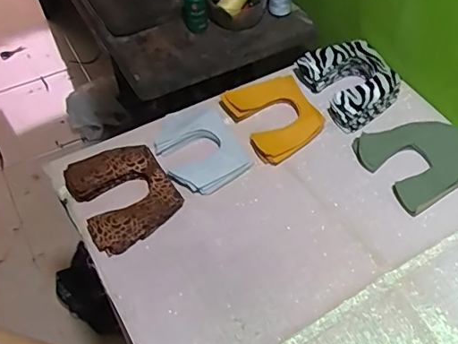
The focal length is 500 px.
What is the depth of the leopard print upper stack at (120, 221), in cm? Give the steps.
Endpoints: (102, 151), (146, 238)
Actual size ≈ 14.2 cm
Apparent size = √((146 − 102)² + (238 − 151)²) = 97 px
Distance = focal length × actual size ÷ apparent size = 500 × 14.2 ÷ 97 = 73.2 cm
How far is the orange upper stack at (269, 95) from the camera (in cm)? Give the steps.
Endpoints: (240, 86), (291, 155)
Actual size ≈ 14.1 cm
Apparent size = √((291 − 240)² + (155 − 86)²) = 86 px
Distance = focal length × actual size ÷ apparent size = 500 × 14.1 ÷ 86 = 82.0 cm
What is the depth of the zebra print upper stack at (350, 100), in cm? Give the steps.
Endpoints: (305, 51), (366, 125)
Actual size ≈ 16.4 cm
Apparent size = √((366 − 305)² + (125 − 51)²) = 96 px
Distance = focal length × actual size ÷ apparent size = 500 × 16.4 ÷ 96 = 85.4 cm
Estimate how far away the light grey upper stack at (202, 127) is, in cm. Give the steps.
Endpoints: (177, 113), (222, 187)
Actual size ≈ 13.6 cm
Apparent size = √((222 − 177)² + (187 − 113)²) = 87 px
Distance = focal length × actual size ÷ apparent size = 500 × 13.6 ÷ 87 = 78.2 cm
